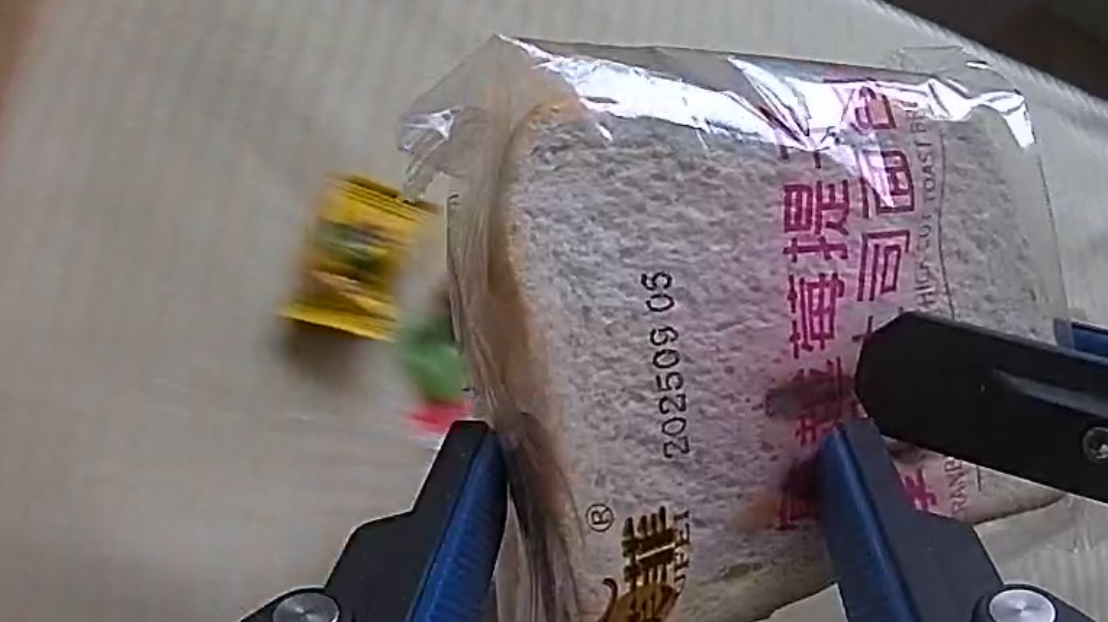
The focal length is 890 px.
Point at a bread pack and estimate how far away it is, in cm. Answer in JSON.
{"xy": [677, 235], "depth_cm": 10.9}
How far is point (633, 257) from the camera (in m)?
0.106
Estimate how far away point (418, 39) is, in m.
0.255
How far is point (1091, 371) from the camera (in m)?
0.109
